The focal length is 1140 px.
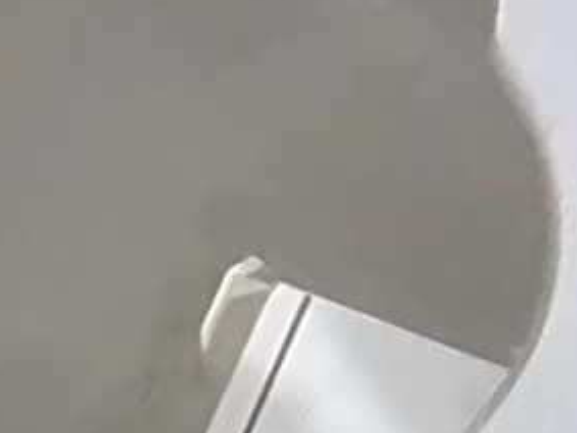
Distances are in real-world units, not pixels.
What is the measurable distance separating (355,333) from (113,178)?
0.669ft

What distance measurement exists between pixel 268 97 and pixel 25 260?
6.57 inches

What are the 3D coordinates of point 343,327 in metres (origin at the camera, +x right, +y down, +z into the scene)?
(0.027, 0.055, 0.568)

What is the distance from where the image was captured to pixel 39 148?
0.708m

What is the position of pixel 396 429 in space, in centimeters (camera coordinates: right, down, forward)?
(5.2, 10.3, 55.4)

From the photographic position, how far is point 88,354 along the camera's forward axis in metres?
0.674

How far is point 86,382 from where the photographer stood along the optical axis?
66.8cm

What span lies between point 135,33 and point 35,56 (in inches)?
2.34

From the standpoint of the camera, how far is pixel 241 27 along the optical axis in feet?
2.281

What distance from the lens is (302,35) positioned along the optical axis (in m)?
0.687

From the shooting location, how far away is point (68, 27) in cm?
71.1

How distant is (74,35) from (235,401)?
0.267 metres

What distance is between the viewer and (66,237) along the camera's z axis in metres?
0.697

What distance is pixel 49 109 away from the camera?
0.711 metres

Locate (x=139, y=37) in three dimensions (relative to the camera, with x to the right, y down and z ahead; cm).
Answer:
(-8.6, -10.6, 70.5)

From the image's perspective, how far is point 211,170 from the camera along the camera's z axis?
2.271 feet

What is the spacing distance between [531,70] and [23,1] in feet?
1.428

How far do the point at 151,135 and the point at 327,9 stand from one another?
0.418 ft
